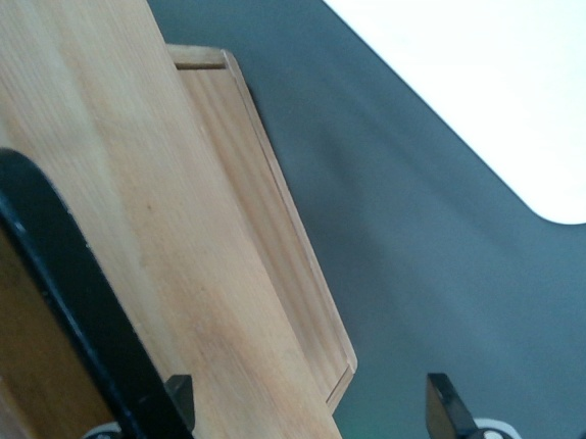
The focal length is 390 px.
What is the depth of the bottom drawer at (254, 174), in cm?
35.8
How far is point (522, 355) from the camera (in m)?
0.342
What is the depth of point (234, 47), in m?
0.347
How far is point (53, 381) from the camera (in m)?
0.120
